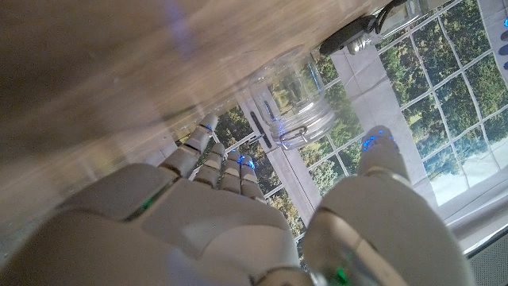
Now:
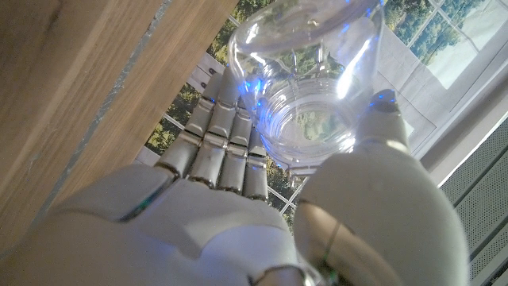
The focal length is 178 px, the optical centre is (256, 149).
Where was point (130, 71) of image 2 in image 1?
[230, 100]
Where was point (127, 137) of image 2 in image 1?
[177, 137]
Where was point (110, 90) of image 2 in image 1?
[210, 110]
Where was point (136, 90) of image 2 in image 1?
[217, 109]
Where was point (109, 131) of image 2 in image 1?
[176, 133]
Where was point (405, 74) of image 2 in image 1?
[413, 180]
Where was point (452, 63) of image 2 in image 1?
[448, 188]
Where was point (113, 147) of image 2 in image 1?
[164, 143]
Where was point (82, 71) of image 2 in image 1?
[216, 101]
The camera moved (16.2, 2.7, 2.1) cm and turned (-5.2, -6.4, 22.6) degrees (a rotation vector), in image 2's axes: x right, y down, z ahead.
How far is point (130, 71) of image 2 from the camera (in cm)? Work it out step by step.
Same point in image 1: (230, 100)
Lens distortion: small, but non-square pixels can throw off triangulation
Estimated depth ~ 29.2 cm
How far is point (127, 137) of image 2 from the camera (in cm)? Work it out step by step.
Same point in image 1: (177, 137)
Lens distortion: small
Without the rotation = (177, 137) rotated by (5.2, 6.4, -22.6) degrees = (197, 148)
Shift in x = 197 - 127 = 70 px
Pixels from centre = 197 - 256 = -59 px
Depth = (focal length * move right - pixels from centre * move ahead) / shift = (178 * 16.2 - (-59) * 2.1) / 70 = (2883.6 - (-123.9)) / 70 = 3007.5 / 70 = 43.0 cm
